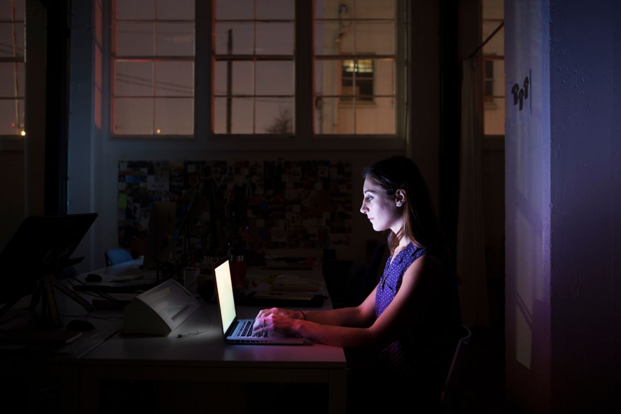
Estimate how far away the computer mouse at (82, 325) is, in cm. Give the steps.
Edges: (66, 325), (95, 327)
Real span: about 10.8 cm
Apparent span = sqrt((95 - 66)^2 + (327 - 325)^2) = 29 px
Focal length: about 420 px
Distance = focal length * real span / apparent span = 420 * 10.8 / 29 = 156.4 cm
